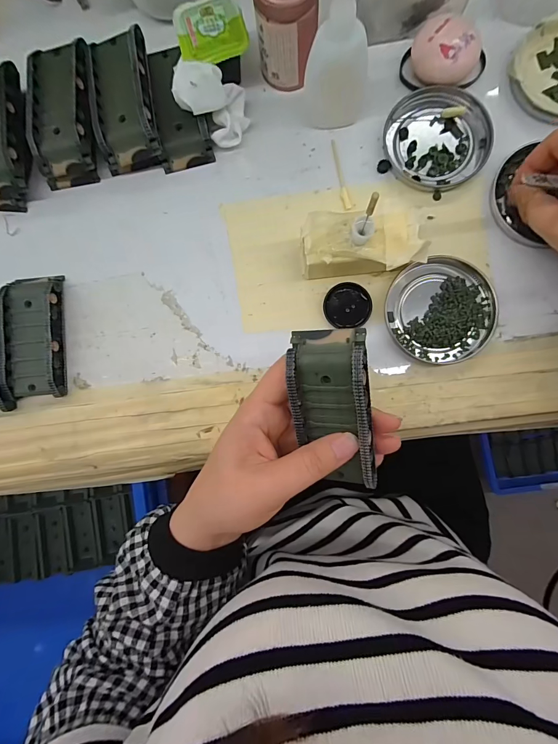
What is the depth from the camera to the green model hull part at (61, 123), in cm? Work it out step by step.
Edges: (52, 48), (65, 188)
True span across the line of sight ≈ 11.2 cm
Span in pixels = √((65 − 52)² + (188 − 48)²) = 141 px
Focal length ≈ 350 px
Distance = focal length × true span ÷ span in pixels = 350 × 11.2 ÷ 141 = 27.8 cm
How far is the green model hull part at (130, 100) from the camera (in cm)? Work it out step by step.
Edges: (110, 38), (132, 173)
True span across the line of sight ≈ 10.7 cm
Span in pixels = √((132 − 110)² + (173 − 38)²) = 137 px
Distance = focal length × true span ÷ span in pixels = 350 × 10.7 ÷ 137 = 27.3 cm
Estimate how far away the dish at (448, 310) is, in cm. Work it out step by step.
Edges: (384, 310), (497, 310)
True span across the line of sight ≈ 8.5 cm
Span in pixels = 497 − 384 = 113 px
Distance = focal length × true span ÷ span in pixels = 350 × 8.5 ÷ 113 = 26.3 cm
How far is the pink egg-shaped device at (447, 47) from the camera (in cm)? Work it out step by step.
Edges: (399, 65), (485, 65)
True span across the line of sight ≈ 6.5 cm
Span in pixels = 485 − 399 = 86 px
Distance = focal length × true span ÷ span in pixels = 350 × 6.5 ÷ 86 = 26.5 cm
